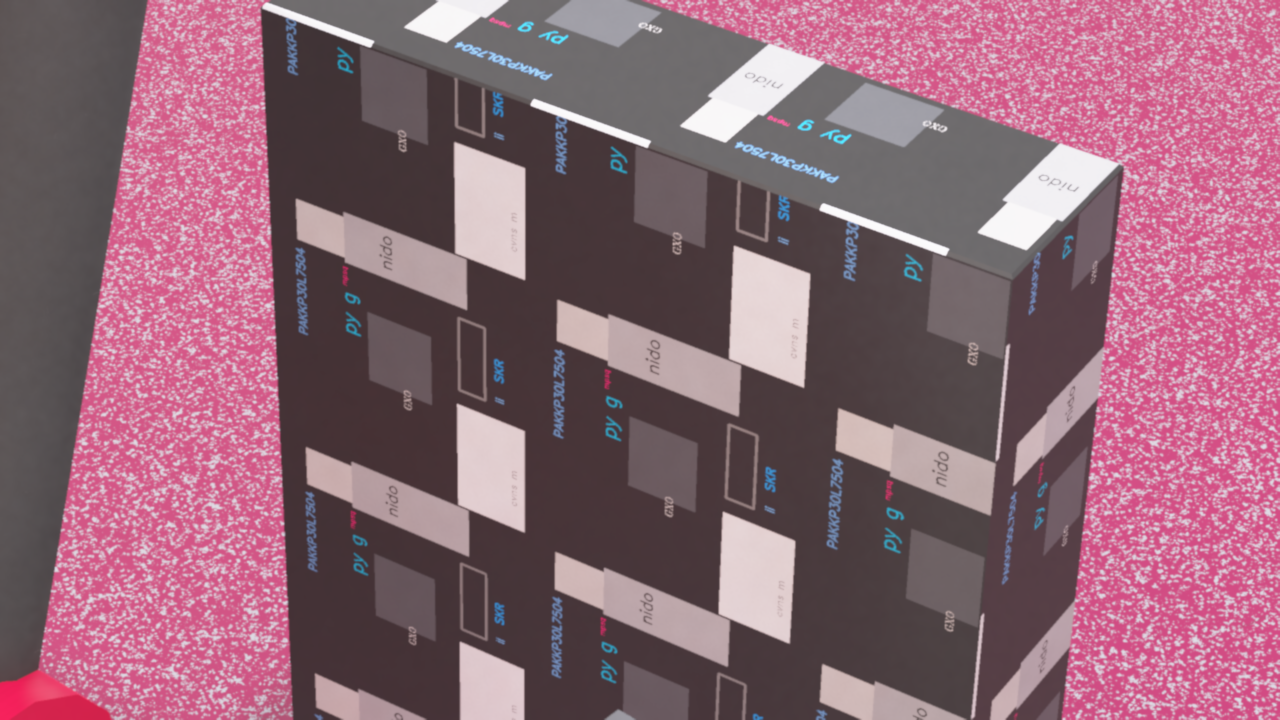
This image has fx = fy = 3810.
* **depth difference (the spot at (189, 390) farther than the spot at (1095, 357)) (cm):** 35.8
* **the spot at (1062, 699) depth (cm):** 96.6
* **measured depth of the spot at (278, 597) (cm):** 117.3
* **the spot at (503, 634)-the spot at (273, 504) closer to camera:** spot at (503, 634)
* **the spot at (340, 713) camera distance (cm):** 104.4
